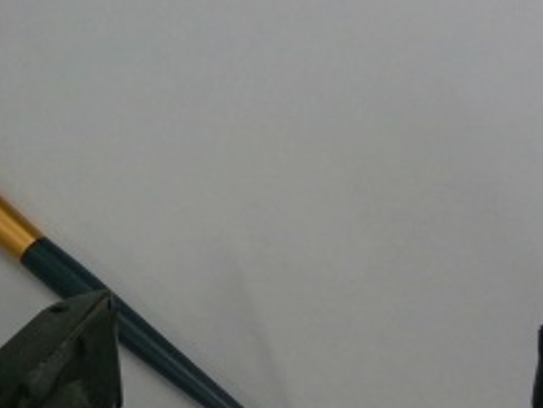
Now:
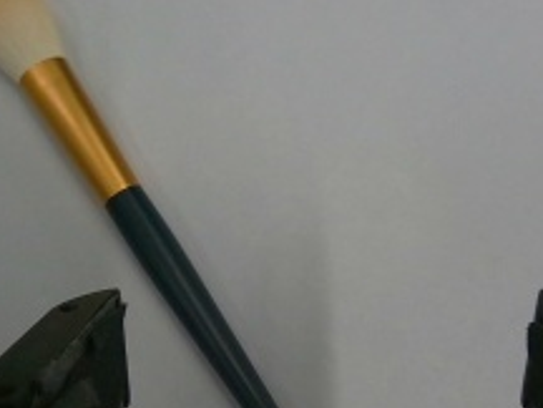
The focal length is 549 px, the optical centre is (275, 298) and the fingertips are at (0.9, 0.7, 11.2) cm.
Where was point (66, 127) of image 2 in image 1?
out of view
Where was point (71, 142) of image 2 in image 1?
out of view
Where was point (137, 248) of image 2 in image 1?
[57, 287]
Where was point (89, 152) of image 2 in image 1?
out of view
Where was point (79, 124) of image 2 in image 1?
out of view
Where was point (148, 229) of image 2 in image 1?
[64, 271]
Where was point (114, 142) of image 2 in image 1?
[15, 209]
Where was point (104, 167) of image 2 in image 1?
[10, 230]
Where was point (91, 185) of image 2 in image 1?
[2, 246]
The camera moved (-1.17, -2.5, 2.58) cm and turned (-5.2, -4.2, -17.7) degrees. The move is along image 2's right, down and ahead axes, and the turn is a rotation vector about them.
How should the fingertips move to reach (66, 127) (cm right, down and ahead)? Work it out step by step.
In image 1: out of view, so can't triangulate
Estimated depth: about 15.7 cm
Right of the camera = (x - centre x) * depth / focal length = (66 - 275) * 15.7 / 549 = -6.0 cm
Down from the camera = (y - centre y) * depth / focal length = (127 - 298) * 15.7 / 549 = -4.9 cm
From the fingertips = (right, down, depth) - fingertips = (-6.0, -4.9, 15.7) - (0.9, 0.7, 11.2) = (-6.9, -5.6, 4.5) cm
Is that point where the fingertips would close? no
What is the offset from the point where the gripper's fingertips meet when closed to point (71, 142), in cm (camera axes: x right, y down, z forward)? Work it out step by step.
In image 1: out of view, so can't triangulate
Estimated depth: about 15.7 cm
Right of the camera = (x - centre x) * depth / focal length = (71 - 275) * 15.7 / 549 = -5.8 cm
Down from the camera = (y - centre y) * depth / focal length = (142 - 298) * 15.7 / 549 = -4.5 cm
From the fingertips = (right, down, depth) - fingertips = (-5.8, -4.5, 15.7) - (0.9, 0.7, 11.2) = (-6.7, -5.2, 4.5) cm
Is that point where the fingertips would close? no
